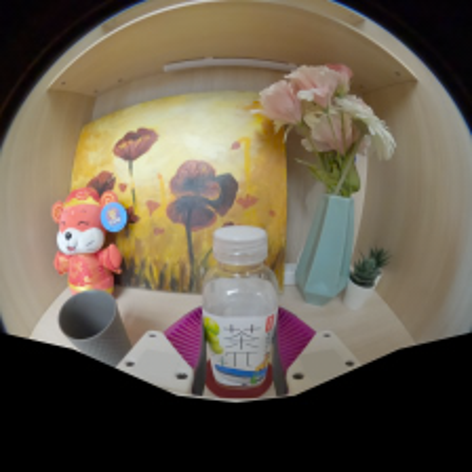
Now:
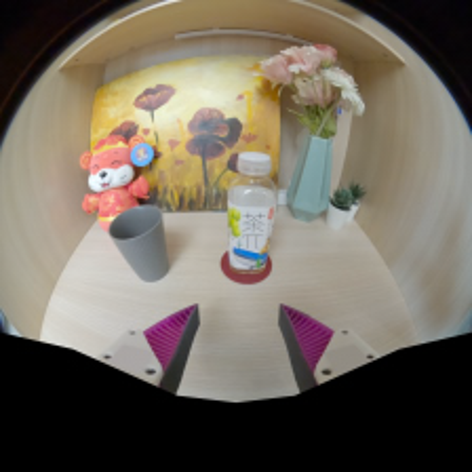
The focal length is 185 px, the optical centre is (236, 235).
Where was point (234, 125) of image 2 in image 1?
[228, 184]
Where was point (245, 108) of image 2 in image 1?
[242, 160]
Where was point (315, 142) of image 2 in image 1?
[333, 203]
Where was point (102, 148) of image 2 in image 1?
[71, 202]
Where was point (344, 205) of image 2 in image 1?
[367, 281]
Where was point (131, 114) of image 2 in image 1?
[110, 163]
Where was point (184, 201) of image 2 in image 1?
[165, 280]
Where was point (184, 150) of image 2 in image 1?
[164, 216]
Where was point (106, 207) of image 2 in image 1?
[74, 274]
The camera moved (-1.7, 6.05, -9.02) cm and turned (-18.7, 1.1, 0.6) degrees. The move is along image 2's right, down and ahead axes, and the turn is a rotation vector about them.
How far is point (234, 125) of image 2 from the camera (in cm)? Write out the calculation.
Match in image 1: (228, 184)
Lens distortion: too large to triangulate
Depth by eye ≈ 35.2 cm
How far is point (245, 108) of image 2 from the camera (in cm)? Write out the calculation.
Match in image 1: (242, 160)
Lens distortion: too large to triangulate
Depth by eye ≈ 33.4 cm
